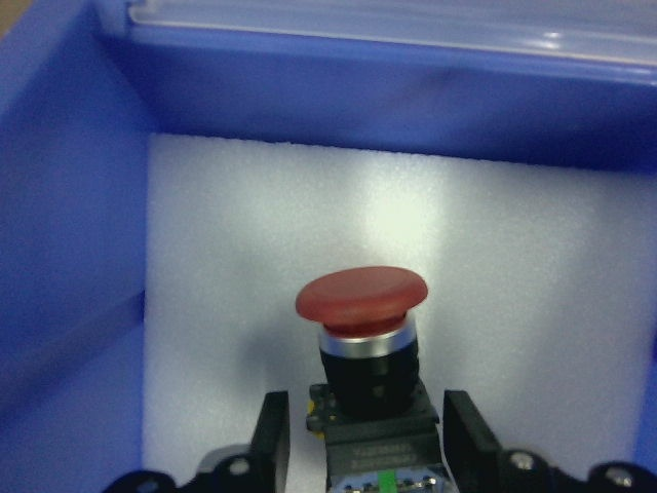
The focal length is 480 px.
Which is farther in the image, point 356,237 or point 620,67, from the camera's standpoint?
point 356,237

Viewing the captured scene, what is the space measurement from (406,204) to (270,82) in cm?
5.9

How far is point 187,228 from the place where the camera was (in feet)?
0.522

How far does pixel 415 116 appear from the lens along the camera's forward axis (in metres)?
0.140

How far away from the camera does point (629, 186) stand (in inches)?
6.26

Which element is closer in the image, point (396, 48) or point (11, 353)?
point (11, 353)

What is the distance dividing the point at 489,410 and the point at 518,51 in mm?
117

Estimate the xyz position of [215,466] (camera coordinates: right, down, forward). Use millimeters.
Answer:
(-27, 51, 111)

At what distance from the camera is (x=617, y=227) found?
160mm

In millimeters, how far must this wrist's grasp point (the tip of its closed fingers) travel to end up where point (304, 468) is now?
32

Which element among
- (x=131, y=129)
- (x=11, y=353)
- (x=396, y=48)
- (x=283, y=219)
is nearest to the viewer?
(x=11, y=353)

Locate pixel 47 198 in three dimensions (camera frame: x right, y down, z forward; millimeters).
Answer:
(-61, -10, 103)

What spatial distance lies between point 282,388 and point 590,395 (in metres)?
0.108

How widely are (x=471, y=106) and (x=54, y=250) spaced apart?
11.2 centimetres

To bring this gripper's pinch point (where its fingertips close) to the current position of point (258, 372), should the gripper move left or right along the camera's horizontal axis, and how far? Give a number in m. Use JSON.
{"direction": "left", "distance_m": 0.037}

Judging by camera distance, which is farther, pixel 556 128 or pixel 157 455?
pixel 157 455

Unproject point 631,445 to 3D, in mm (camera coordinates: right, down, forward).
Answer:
(107, 70, 168)

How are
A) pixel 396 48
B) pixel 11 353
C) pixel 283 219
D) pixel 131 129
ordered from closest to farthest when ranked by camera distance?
pixel 11 353
pixel 396 48
pixel 131 129
pixel 283 219

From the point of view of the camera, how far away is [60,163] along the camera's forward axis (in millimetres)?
107

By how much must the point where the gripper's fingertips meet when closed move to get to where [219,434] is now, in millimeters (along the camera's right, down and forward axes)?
(-51, 9, 9)

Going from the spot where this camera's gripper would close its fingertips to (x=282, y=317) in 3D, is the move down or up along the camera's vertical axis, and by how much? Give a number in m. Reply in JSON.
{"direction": "up", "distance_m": 0.033}

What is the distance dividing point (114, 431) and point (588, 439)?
0.524ft

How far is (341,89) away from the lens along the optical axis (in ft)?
0.429

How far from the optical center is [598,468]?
0.106 m

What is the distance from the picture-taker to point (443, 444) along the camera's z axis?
0.510 feet

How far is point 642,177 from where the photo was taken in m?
0.159

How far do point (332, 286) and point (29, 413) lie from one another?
81 millimetres
